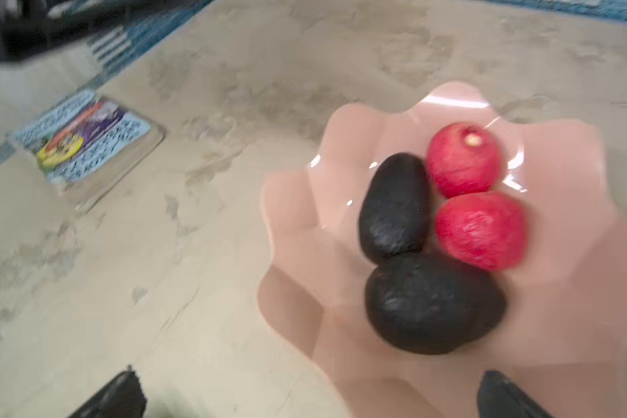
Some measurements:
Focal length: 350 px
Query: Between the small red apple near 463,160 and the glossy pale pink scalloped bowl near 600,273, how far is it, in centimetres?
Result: 10.3 cm
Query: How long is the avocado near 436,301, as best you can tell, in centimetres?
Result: 8.7 cm
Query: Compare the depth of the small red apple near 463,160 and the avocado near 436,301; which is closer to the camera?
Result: the avocado
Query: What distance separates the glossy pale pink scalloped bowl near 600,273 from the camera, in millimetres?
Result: 212 mm
